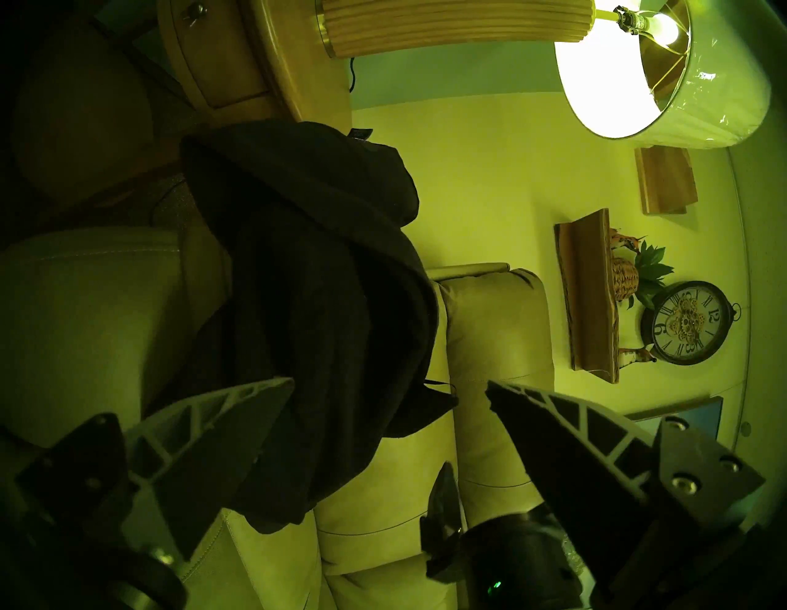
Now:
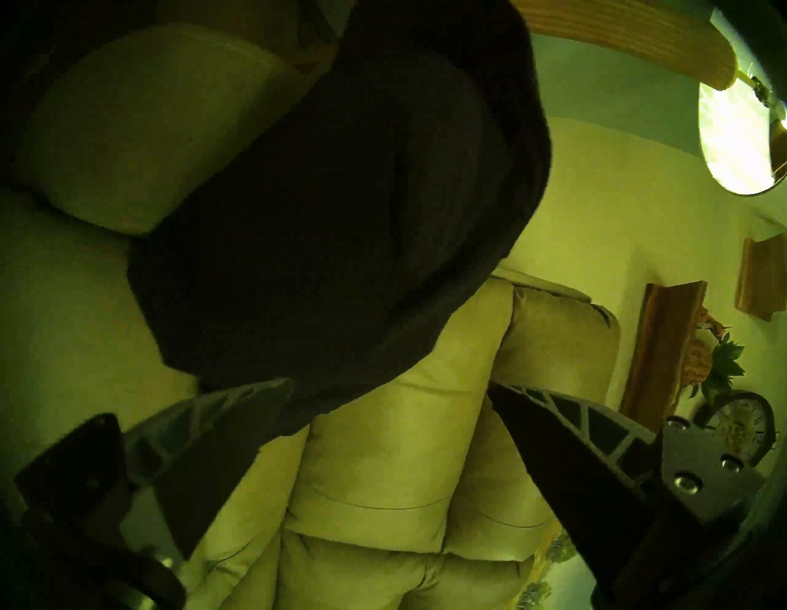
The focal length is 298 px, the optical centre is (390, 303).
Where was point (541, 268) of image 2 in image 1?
[457, 245]
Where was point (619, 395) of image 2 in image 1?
[565, 332]
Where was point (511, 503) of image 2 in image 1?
[509, 465]
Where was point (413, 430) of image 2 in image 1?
[402, 445]
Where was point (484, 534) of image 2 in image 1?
[498, 501]
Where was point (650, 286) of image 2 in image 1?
[557, 226]
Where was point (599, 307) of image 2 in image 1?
[518, 271]
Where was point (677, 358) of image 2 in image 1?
[602, 281]
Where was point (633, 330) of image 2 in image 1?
[556, 271]
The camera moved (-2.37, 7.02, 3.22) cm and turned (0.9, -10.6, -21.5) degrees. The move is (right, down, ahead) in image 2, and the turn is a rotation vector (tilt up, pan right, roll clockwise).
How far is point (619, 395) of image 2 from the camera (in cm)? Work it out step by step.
Match in image 1: (565, 332)
Lens distortion: too large to triangulate
Depth by eye ≈ 100.7 cm
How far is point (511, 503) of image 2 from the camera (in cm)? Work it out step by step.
Match in image 1: (509, 465)
Lens distortion: too large to triangulate
Depth by eye ≈ 61.5 cm
